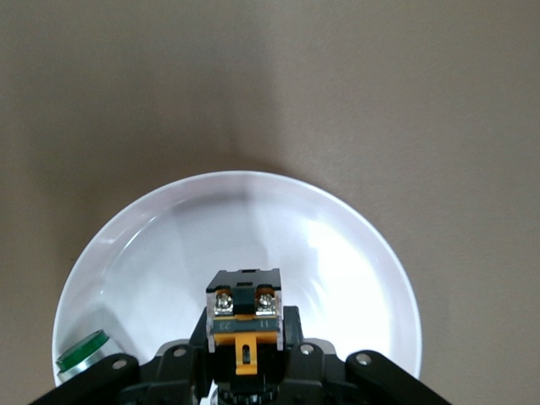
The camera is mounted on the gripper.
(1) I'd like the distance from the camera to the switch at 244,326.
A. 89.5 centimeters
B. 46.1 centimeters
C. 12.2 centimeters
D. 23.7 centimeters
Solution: C
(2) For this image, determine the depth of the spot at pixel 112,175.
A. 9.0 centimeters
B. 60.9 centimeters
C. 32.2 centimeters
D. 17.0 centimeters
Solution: D
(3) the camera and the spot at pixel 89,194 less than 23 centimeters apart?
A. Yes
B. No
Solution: A
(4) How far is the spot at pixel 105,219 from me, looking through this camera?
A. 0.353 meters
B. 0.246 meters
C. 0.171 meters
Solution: C
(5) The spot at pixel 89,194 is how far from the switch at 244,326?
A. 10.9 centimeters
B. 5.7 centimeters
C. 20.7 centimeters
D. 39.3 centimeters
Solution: A
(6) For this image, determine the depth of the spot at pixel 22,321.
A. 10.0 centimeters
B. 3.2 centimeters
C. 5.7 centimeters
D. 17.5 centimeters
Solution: D
